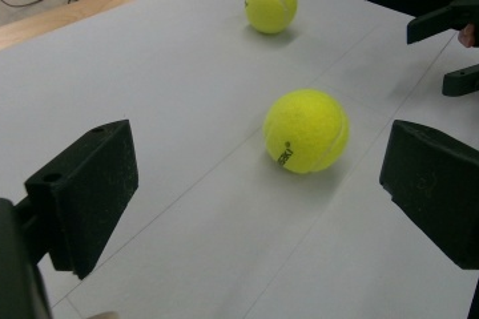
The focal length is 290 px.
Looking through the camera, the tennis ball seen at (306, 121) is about 201 mm away.
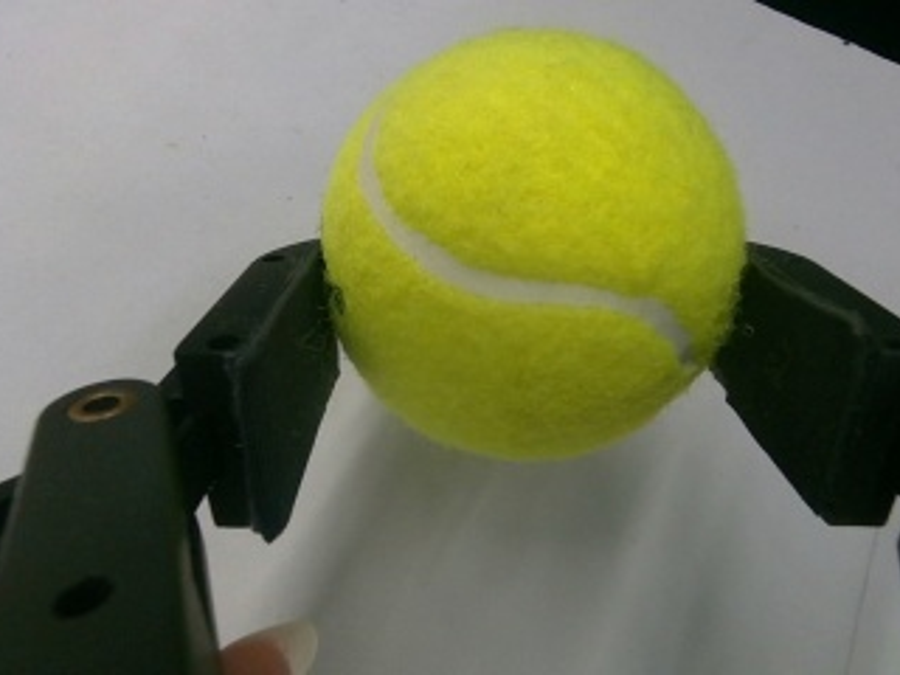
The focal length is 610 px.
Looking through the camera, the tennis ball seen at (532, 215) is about 65 mm away.
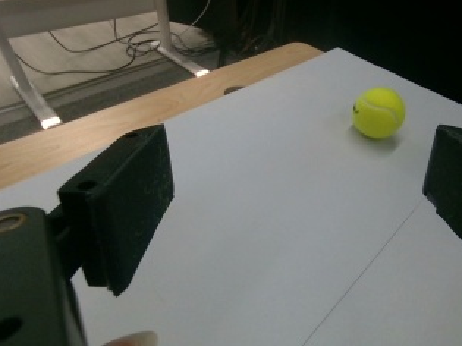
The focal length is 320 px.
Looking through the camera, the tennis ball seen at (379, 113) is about 389 mm away.
